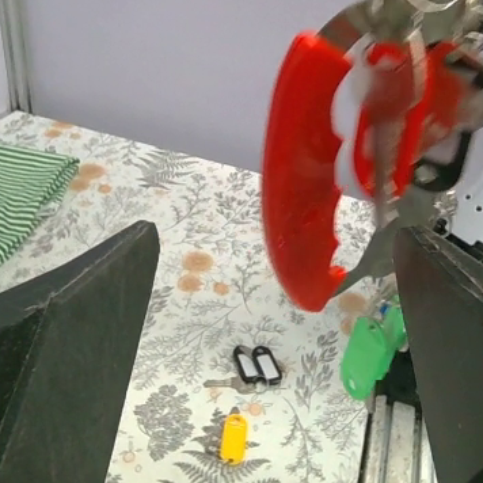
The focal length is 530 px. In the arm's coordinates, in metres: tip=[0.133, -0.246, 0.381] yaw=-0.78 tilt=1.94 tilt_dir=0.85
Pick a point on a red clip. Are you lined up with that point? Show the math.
Red clip: pixel (304, 164)
Spot straight below the gripper: (273, 235)
Offset right in the picture ~ 0.006 m
Offset up in the picture ~ 0.006 m
Picture right, in the arm's axes = (cos(yaw), sin(yaw)) = (cos(-0.78), sin(-0.78)) = (0.711, -0.703)
Picture up, in the arm's axes = (-sin(yaw), cos(yaw)) = (0.703, 0.711)
Move = offset right * picture right + offset up * picture up = 0.006 * (0.711, -0.703) + 0.006 * (0.703, 0.711) = (0.008, 0.000) m
Goal = tip + move = (0.133, -0.246) + (0.008, 0.000) = (0.141, -0.246) m
Length of the move = sqrt(0.008**2 + 0.000**2) = 0.008 m
Lined up (within 0.02 m)? 0.008 < 0.02, so yes
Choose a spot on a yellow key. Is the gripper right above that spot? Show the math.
Yellow key: pixel (236, 434)
Spot straight below the gripper: (273, 235)
Offset right in the picture ~ 0.014 m (as if seen from straight overhead; perspective puts the point's pixel left of the landing spot)
Offset up in the picture ~ 0.182 m (as if seen from straight overhead; perspective puts the point's pixel below the landing spot)
Picture right, in the arm's axes = (cos(yaw), sin(yaw)) = (cos(-0.78), sin(-0.78)) = (0.711, -0.703)
Picture up, in the arm's axes = (-sin(yaw), cos(yaw)) = (0.703, 0.711)
Move = offset right * picture right + offset up * picture up = 0.014 * (0.711, -0.703) + 0.182 * (0.703, 0.711) = (0.138, 0.120) m
Goal = tip + move = (0.133, -0.246) + (0.138, 0.120) = (0.271, -0.126) m
Length of the move = sqrt(0.138**2 + 0.120**2) = 0.183 m
Lined up (within 0.02 m)? 0.183 >= 0.02, so no
